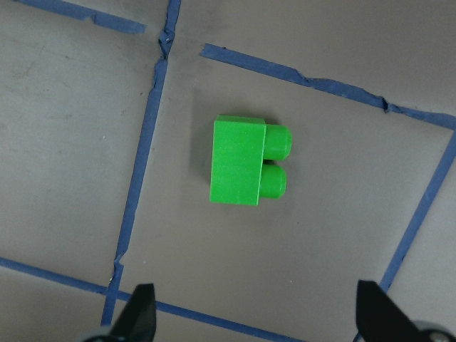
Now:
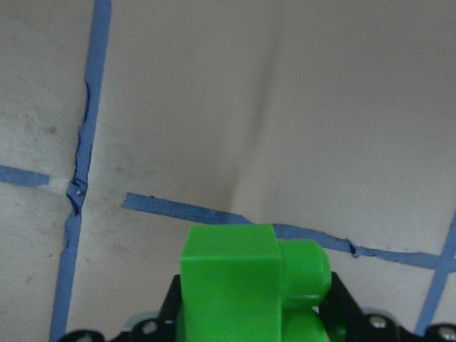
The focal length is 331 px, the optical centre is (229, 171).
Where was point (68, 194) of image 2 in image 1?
[159, 41]
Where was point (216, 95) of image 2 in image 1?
out of view
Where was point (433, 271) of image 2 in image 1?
[452, 131]
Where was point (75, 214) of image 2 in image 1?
[163, 59]
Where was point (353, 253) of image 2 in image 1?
[385, 109]
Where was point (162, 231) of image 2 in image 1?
[230, 79]
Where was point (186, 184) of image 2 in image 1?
[253, 39]
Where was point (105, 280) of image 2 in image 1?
[181, 117]
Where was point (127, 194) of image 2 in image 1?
[205, 44]
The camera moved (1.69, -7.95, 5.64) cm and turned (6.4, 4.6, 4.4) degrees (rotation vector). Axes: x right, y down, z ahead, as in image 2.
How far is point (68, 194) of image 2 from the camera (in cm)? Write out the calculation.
Match in image 1: (159, 41)
Lens distortion: small
Without the rotation = (159, 41) rotated by (-6.4, -4.6, -4.4) degrees = (125, 86)
Parallax in y = 86 − 194 = -108 px
Pixels from centre = 86 − 171 = -85 px
Depth = (focal length × move down − pixels from centre × move ahead) ÷ parallax = (331 × (-7.95) − (-85) × 5.64) ÷ (-108) = (-2631.45 − (-479.4)) ÷ (-108) = -2152.05 ÷ (-108) = 19.9 cm
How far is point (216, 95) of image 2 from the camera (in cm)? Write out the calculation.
Match in image 1: out of view, so can't triangulate
Estimated depth ≈ 19.2 cm
